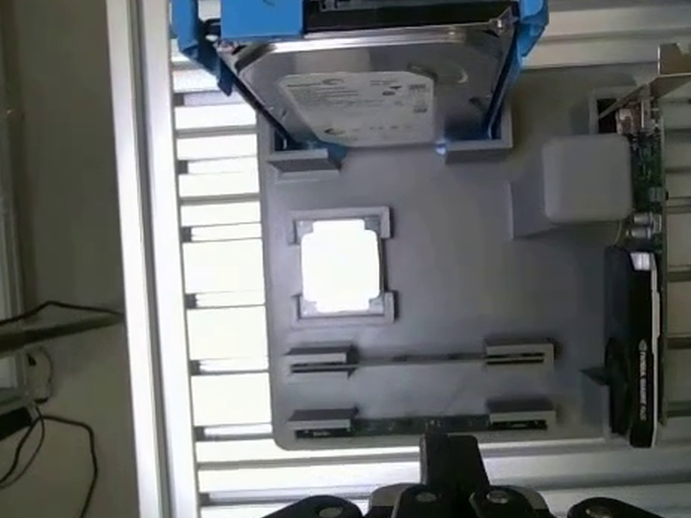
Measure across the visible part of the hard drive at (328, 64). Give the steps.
True size ≈ 11.2 cm
Edges: (212, 71), (526, 54)
Size in the image = √((526 − 212)² + (71 − 54)²) = 314 px
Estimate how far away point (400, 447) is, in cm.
34.3
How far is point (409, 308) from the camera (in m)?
0.337
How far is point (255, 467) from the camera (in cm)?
34.8
